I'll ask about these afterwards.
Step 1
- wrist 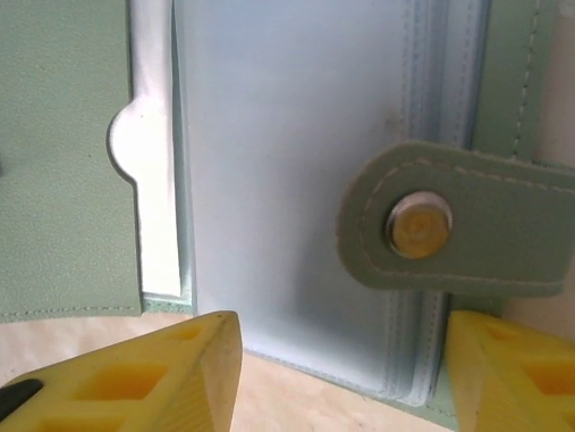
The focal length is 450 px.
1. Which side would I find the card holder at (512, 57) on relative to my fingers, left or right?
Right
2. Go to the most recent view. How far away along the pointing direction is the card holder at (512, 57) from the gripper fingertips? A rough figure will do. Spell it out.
One centimetre
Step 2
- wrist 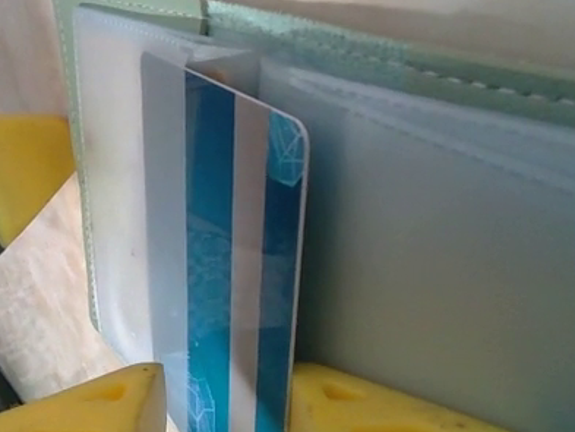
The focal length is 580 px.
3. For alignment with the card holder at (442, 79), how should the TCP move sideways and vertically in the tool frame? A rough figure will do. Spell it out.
Right by three centimetres, then up by five centimetres
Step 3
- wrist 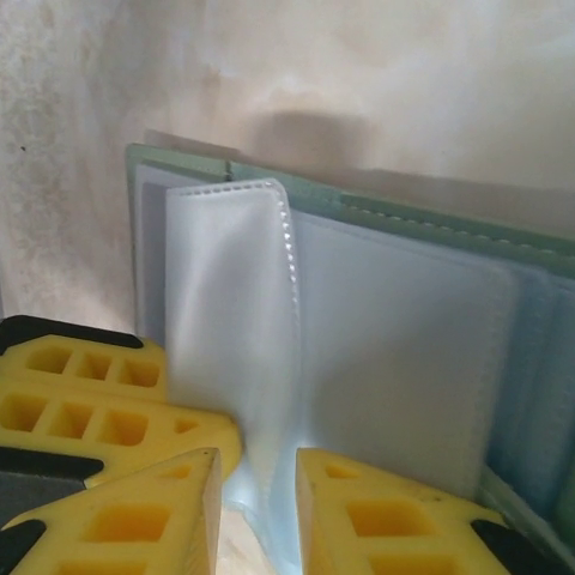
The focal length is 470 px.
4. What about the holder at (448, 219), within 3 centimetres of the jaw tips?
No
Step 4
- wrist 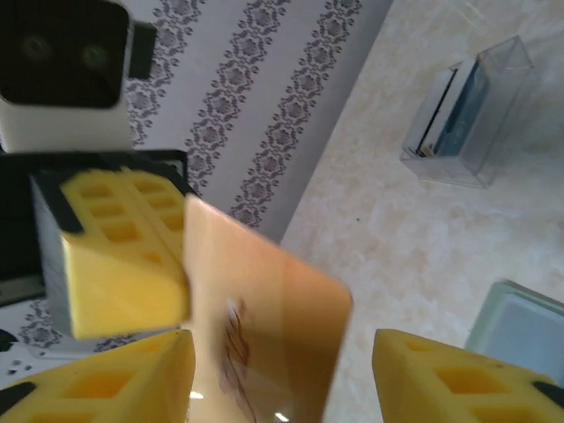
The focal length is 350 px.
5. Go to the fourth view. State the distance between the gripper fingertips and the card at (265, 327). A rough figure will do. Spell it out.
Two centimetres
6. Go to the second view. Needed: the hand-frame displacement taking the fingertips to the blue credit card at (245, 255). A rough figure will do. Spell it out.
Right by zero centimetres, then up by two centimetres, then forward by one centimetre
